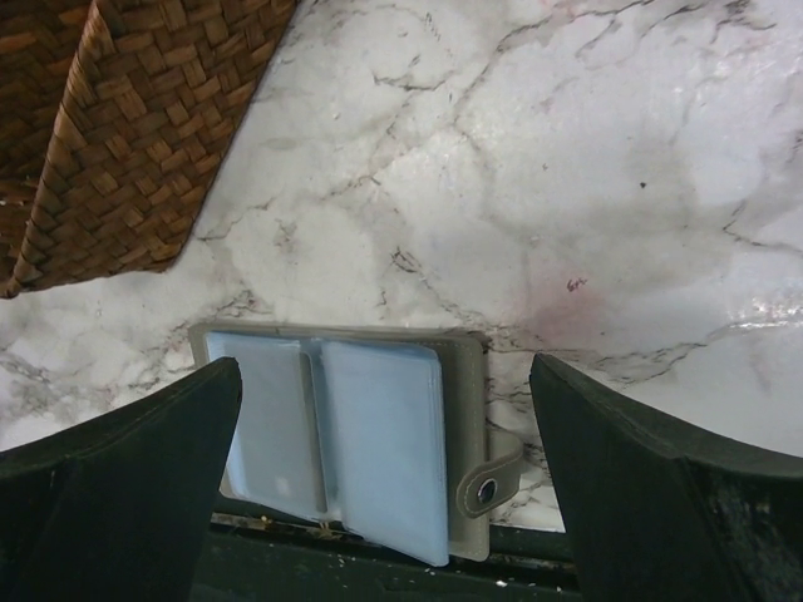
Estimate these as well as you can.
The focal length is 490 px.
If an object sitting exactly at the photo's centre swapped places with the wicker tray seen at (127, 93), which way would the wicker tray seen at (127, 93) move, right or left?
Right

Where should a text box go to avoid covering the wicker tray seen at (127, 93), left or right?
Right

